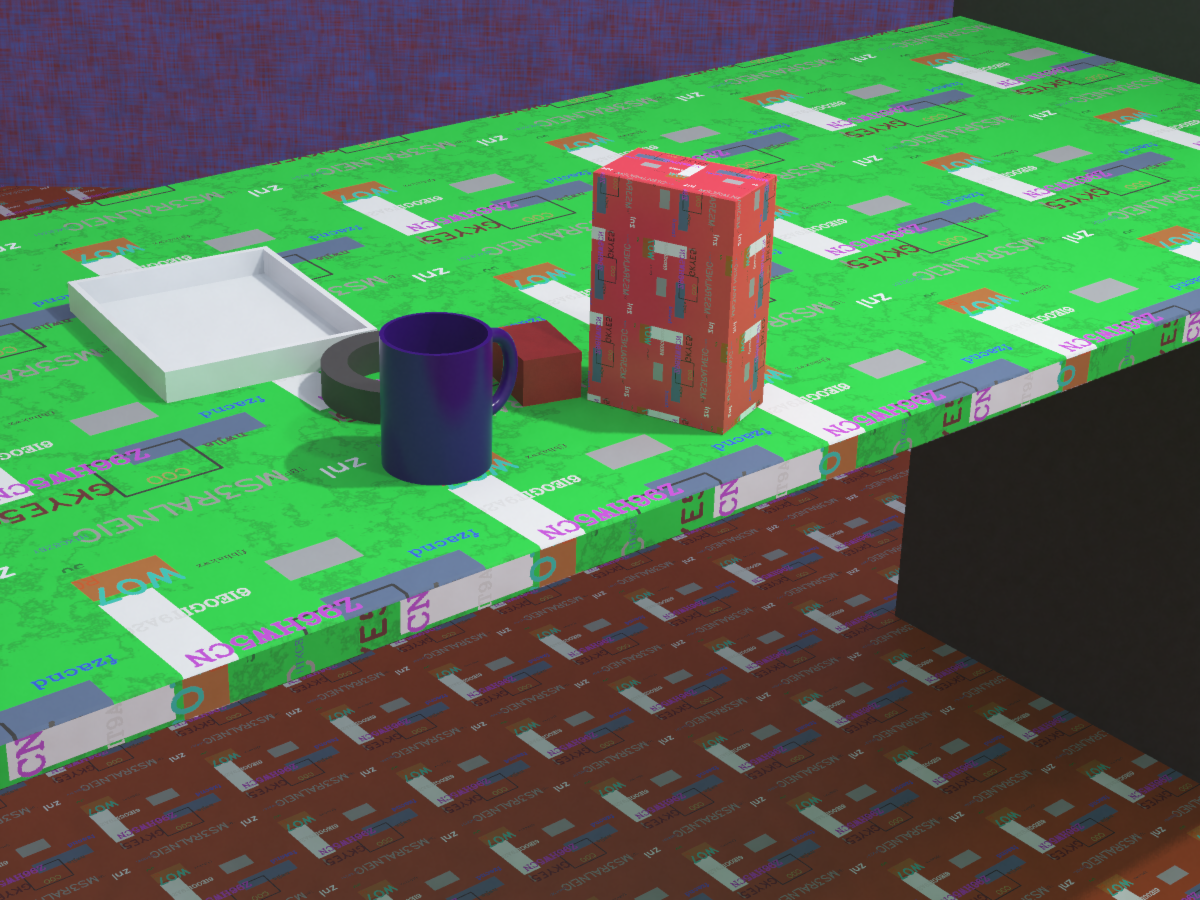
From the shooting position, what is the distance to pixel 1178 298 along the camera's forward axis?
175.3 centimetres

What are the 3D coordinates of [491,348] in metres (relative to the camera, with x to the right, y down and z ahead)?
(-0.070, -0.065, 1.414)

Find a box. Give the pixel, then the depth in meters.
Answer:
(680,288), 1.474 meters

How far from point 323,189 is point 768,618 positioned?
1.140 metres

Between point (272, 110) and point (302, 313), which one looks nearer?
point (302, 313)

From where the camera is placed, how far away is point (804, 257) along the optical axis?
181.5cm

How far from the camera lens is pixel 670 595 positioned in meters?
2.926

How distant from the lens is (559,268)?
70.01 inches

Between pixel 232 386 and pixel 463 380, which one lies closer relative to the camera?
pixel 463 380

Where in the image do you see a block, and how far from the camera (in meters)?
(541, 364), 1.528 meters

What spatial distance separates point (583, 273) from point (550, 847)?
867 millimetres

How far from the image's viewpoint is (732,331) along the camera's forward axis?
1.474 meters

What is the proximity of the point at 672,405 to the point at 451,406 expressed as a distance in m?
0.183

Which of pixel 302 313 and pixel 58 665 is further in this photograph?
pixel 302 313

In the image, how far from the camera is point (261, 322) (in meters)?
1.653

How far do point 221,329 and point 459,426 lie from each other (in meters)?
0.309

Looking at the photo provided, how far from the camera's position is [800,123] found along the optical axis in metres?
2.148

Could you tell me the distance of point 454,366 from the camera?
138.9cm

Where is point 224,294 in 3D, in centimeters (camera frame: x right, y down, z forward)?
(-29.0, -12.0, 170.1)
